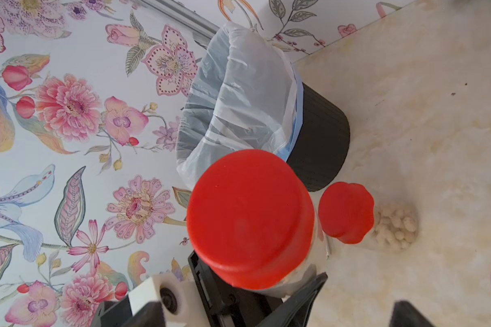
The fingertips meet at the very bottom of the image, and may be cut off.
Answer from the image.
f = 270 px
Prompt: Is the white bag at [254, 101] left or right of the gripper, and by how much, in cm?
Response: 3.3 cm left.

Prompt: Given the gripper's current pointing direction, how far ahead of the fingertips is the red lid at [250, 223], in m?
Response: 0.043 m.

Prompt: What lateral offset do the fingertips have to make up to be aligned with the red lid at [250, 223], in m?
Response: 0.013 m left.

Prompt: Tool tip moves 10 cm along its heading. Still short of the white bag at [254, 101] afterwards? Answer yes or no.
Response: Yes.

